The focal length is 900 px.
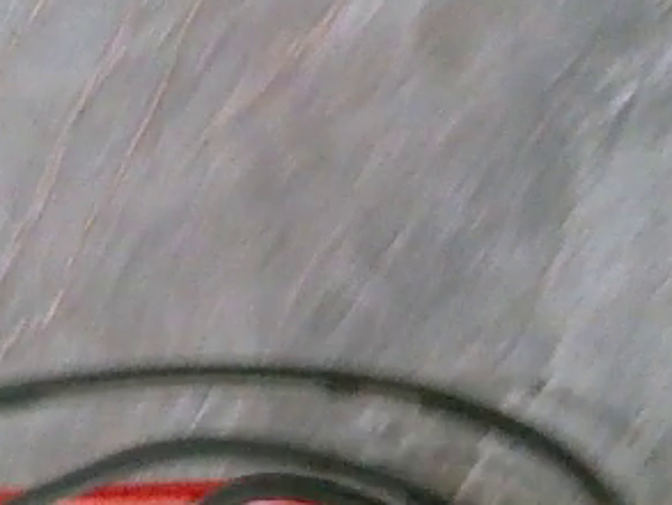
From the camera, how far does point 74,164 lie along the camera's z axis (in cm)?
17.2

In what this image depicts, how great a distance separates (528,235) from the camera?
136 mm

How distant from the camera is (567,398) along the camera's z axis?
0.130m

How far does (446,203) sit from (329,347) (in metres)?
0.029

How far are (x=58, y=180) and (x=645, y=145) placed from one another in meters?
0.106

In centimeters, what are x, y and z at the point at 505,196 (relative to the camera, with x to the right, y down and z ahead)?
(2.5, -0.8, 13.8)

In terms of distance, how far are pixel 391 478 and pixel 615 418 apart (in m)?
0.033

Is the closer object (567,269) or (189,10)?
(567,269)

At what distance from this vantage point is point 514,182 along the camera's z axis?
0.137 m

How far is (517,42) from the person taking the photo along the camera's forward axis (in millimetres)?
140

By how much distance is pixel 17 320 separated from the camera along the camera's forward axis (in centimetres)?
17.3

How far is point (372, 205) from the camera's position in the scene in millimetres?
146

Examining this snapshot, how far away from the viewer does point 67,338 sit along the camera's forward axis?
16.7 cm

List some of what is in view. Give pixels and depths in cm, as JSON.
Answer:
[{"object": "table", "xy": [434, 51], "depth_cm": 14.5}]

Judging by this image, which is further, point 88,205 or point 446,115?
point 88,205

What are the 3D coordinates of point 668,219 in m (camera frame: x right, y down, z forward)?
(0.045, -0.005, 0.128)

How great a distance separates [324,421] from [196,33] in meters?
0.075

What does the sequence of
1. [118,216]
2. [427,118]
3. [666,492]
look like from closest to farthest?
[666,492] → [427,118] → [118,216]
